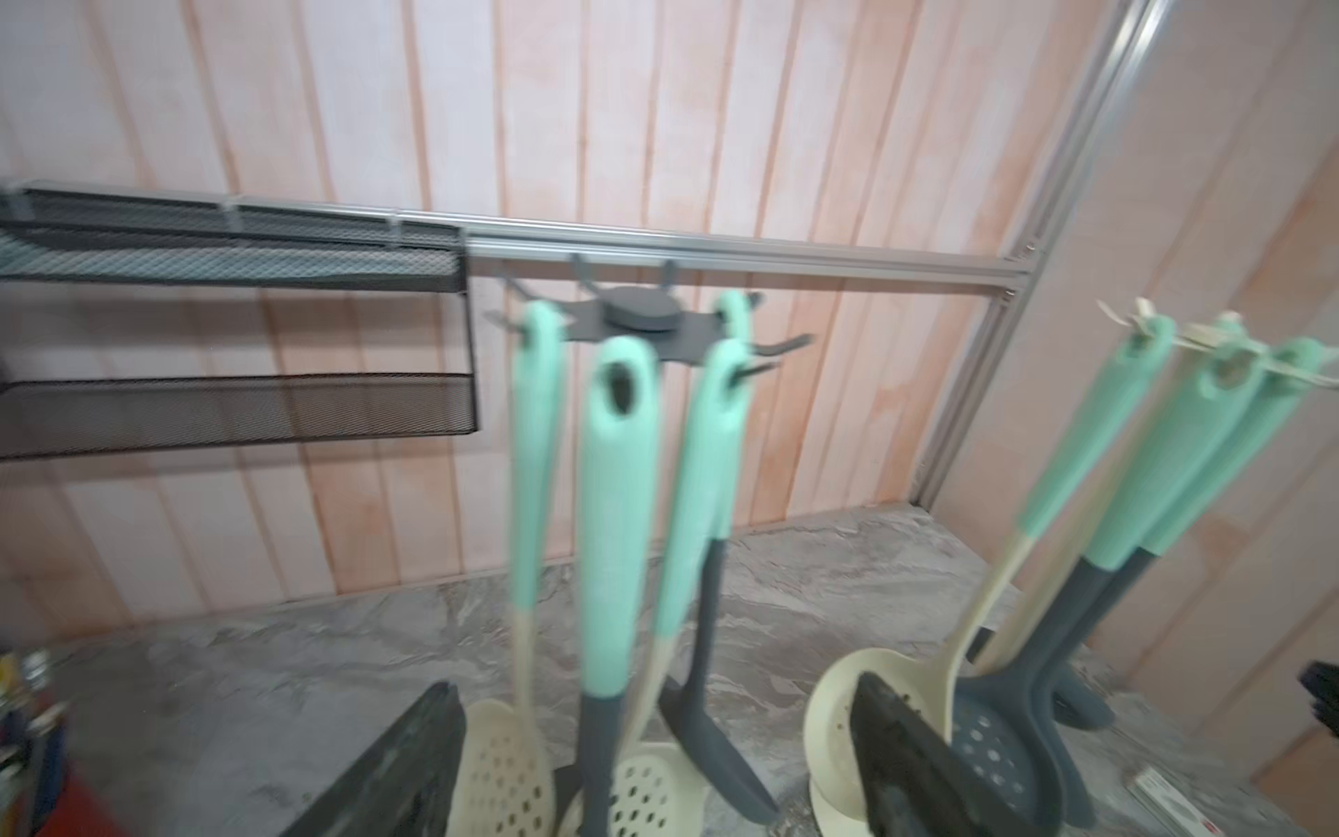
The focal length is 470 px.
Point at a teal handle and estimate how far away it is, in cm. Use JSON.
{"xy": [621, 428], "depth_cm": 11.7}
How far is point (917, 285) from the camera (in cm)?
65.0
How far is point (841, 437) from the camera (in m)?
0.728
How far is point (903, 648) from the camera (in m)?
0.545
